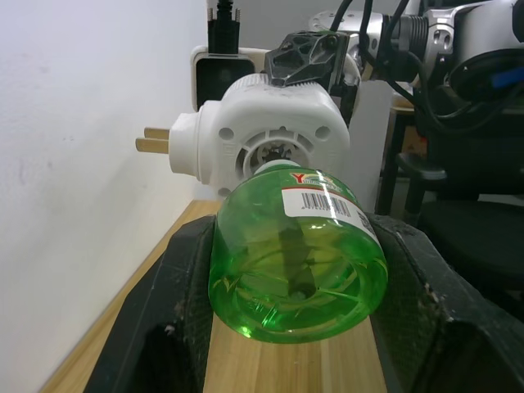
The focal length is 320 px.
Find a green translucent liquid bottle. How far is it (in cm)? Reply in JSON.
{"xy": [299, 273], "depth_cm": 7.5}
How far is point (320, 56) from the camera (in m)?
0.148
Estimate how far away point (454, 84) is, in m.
0.254
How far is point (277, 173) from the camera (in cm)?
8.8
